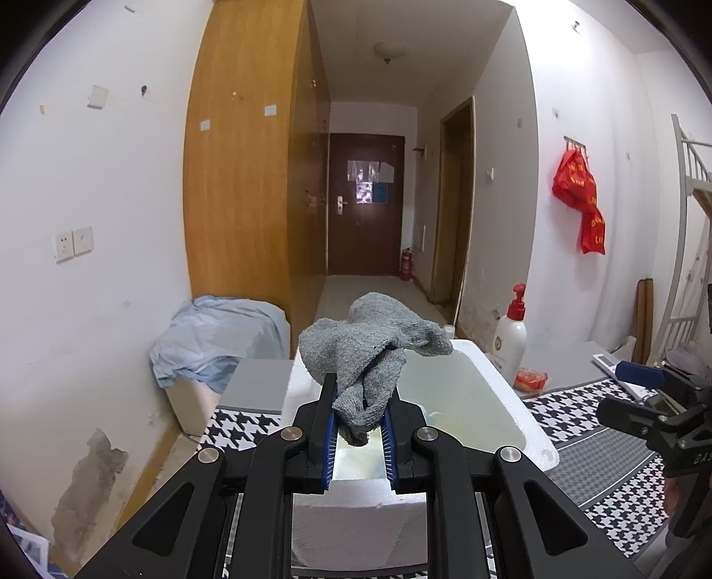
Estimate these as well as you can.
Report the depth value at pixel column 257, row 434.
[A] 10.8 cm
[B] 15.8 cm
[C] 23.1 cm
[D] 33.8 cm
[D]
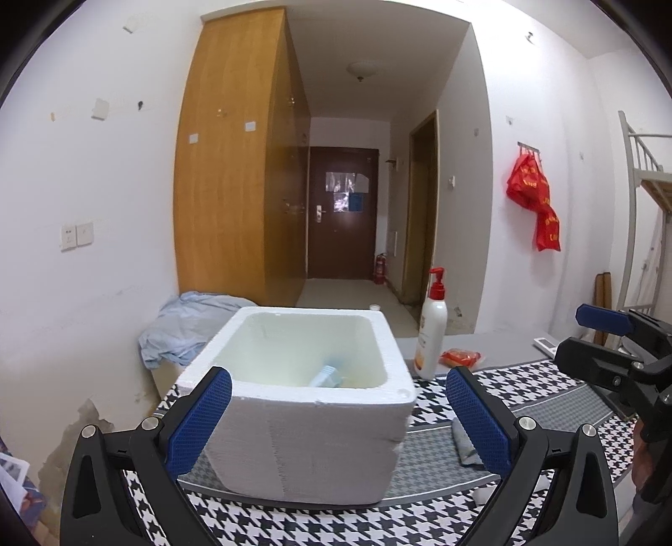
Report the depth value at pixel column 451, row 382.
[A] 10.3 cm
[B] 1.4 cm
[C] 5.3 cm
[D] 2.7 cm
[A]
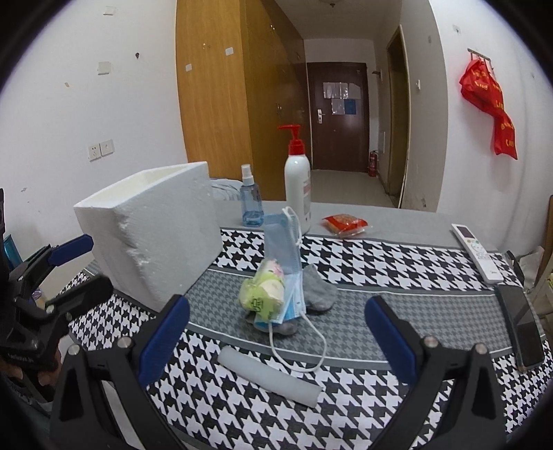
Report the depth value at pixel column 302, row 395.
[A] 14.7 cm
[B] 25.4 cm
[A]
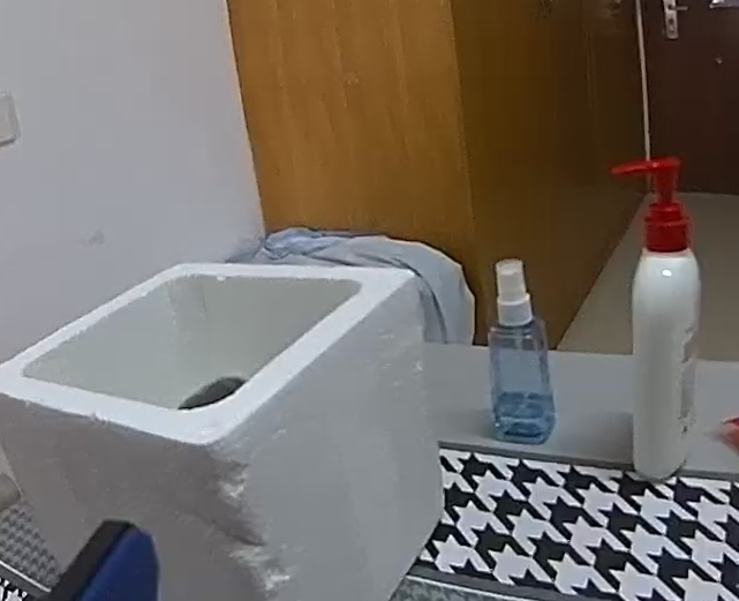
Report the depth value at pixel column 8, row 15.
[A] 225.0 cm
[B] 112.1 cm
[B]
